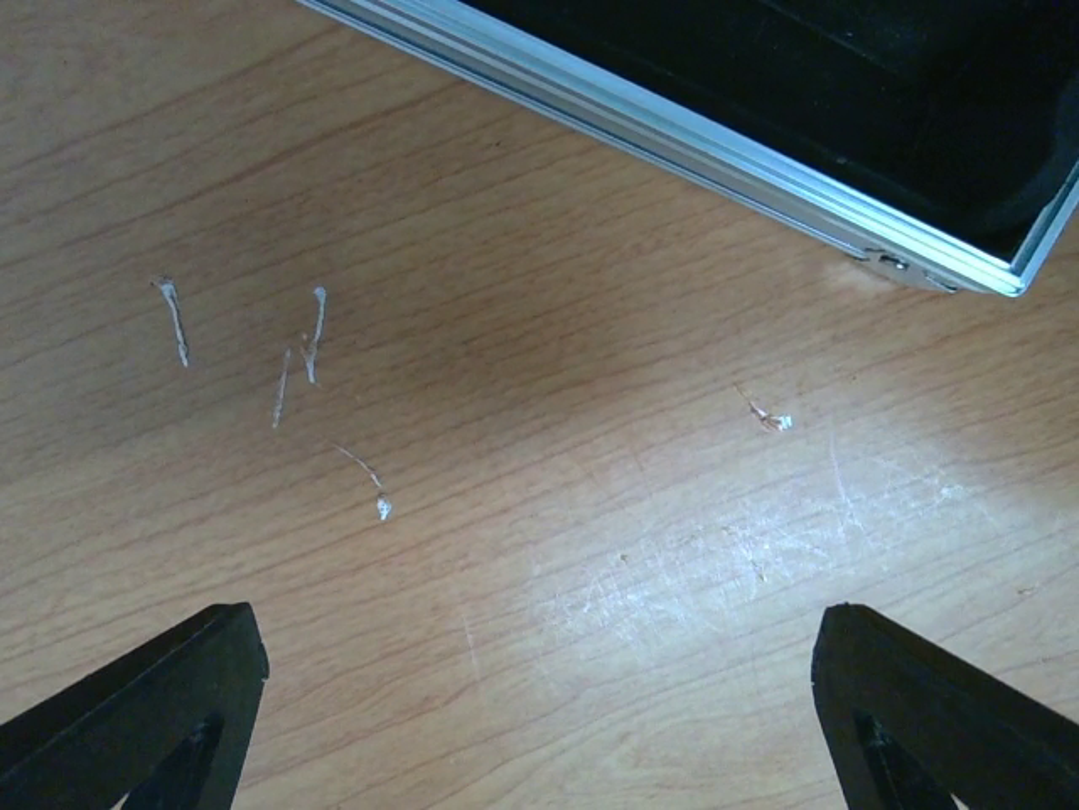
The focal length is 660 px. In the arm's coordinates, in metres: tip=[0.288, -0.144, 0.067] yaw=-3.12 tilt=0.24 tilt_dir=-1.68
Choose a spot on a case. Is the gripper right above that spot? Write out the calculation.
Case: pixel (904, 130)
Going straight down, the gripper lands at: (530, 512)
Offset right in the picture ≈ 0.075 m
Offset up in the picture ≈ 0.080 m
Picture right, in the arm's axes = (cos(yaw), sin(yaw)) = (cos(-3.12), sin(-3.12)) = (-1.000, -0.022)
Picture up, in the arm's axes = (-sin(yaw), cos(yaw)) = (0.022, -1.000)
Move = offset right * picture right + offset up * picture up = 0.075 * (-1.000, -0.022) + 0.080 * (0.022, -1.000) = (-0.073, -0.082) m
Goal = tip + move = (0.288, -0.144) + (-0.073, -0.082) = (0.215, -0.226) m
Length of the move = sqrt((-0.073)^2 + (-0.082)^2) = 0.110 m
Lined up (within 0.02 m)? 0.110 >= 0.02, so no
